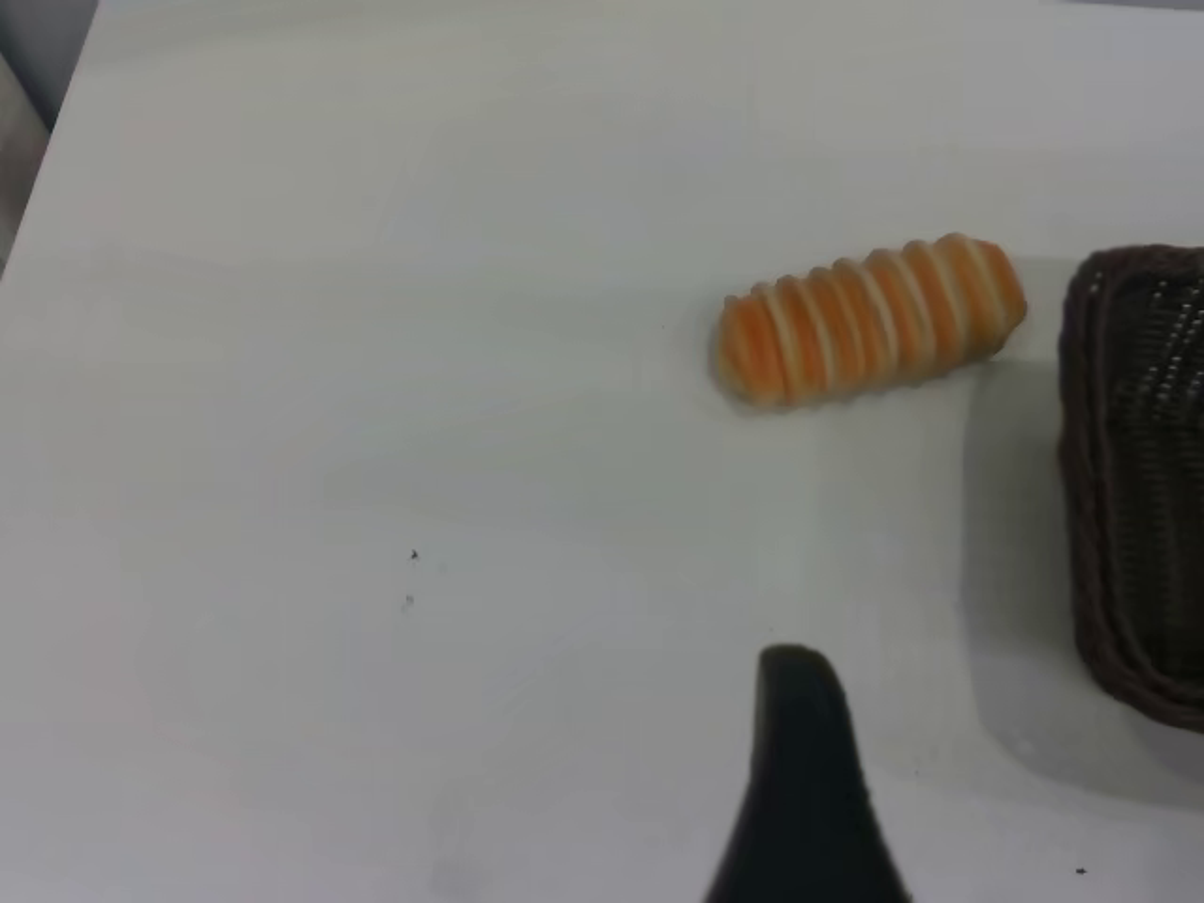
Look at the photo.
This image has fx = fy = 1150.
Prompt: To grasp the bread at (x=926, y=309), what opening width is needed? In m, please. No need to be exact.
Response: 0.06 metres wide.

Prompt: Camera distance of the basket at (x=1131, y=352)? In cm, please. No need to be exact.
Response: The depth is 51 centimetres.

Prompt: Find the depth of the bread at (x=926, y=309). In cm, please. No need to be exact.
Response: Its depth is about 52 centimetres.

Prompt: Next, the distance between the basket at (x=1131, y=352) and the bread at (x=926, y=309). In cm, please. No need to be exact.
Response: Looks like 9 centimetres.

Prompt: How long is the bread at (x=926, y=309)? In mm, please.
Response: About 145 millimetres, I think.

